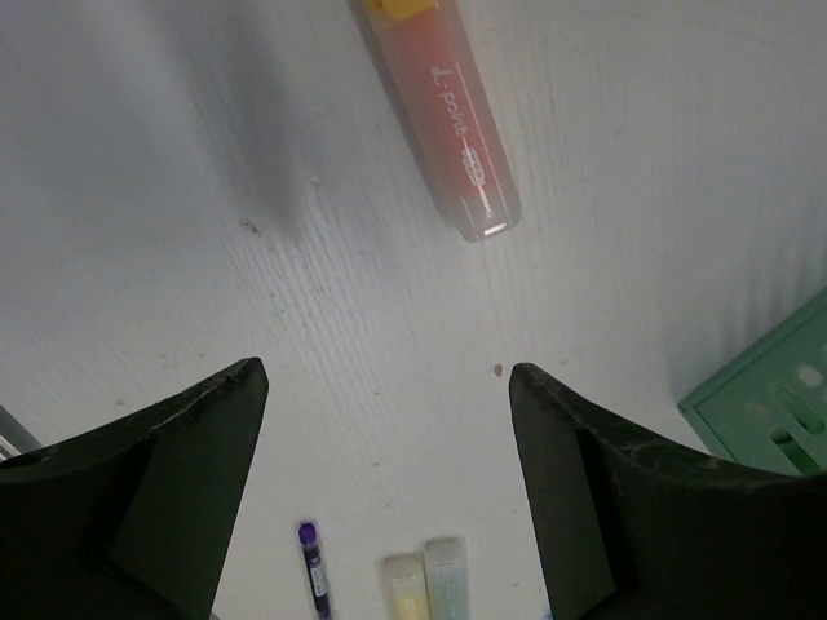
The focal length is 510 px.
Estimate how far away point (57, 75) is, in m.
0.147
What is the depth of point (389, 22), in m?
0.139
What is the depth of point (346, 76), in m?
0.153
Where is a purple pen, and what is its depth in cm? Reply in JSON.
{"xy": [308, 532], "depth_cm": 27.2}
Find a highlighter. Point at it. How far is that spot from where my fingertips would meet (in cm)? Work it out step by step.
Where the fingertips would meet: at (385, 372), depth: about 14.9 cm
Highlighter: at (420, 32), depth: about 14.0 cm
Forward = object depth - fingertip depth = 14.0 - 14.9 = -0.9 cm
Right of the fingertips: about 1.0 cm
Down from the fingertips: about -9.5 cm
Total distance = sqrt(forward^2 + right^2 + down^2) = sqrt((-0.9)^2 + 1.0^2 + (-9.5)^2) = 9.6 cm
